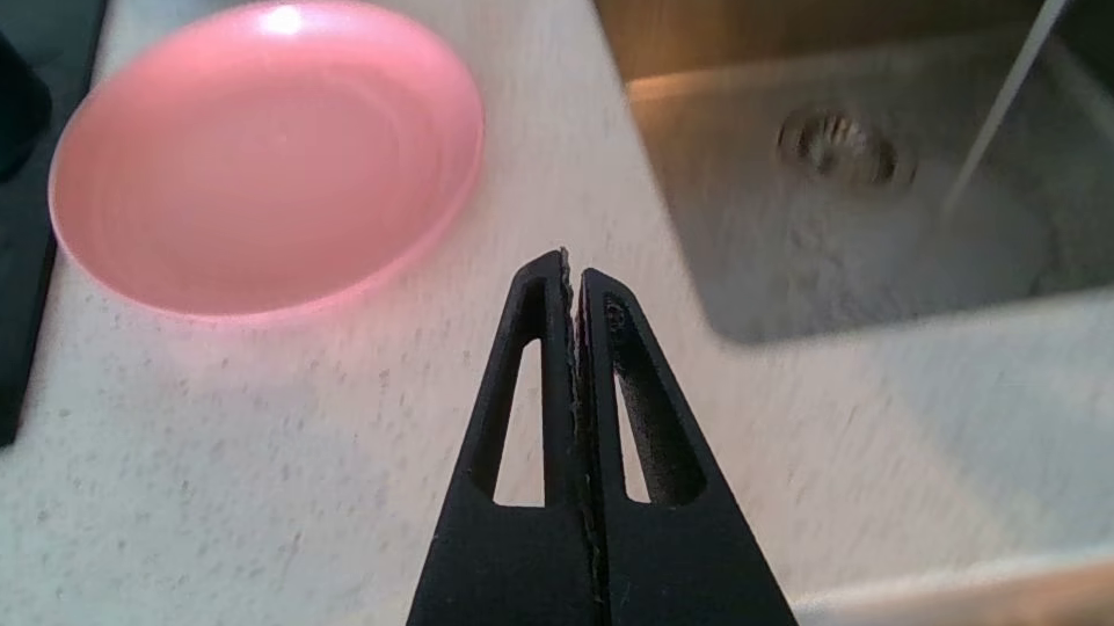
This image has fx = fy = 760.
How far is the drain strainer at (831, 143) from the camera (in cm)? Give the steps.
Physical span ~ 11.3 cm
Edges: (783, 122), (910, 179)
Apparent span = sqrt((910 - 783)**2 + (179 - 122)**2) = 139 px
Distance = focal length * physical span / apparent span = 760 * 11.3 / 139 = 61.8 cm
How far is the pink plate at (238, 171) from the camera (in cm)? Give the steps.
Physical span ~ 20.0 cm
Edges: (59, 240), (473, 83)
Apparent span = sqrt((473 - 59)**2 + (240 - 83)**2) = 443 px
Distance = focal length * physical span / apparent span = 760 * 20.0 / 443 = 34.3 cm
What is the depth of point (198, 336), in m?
0.330
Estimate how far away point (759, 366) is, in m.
0.308
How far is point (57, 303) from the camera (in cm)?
34.4
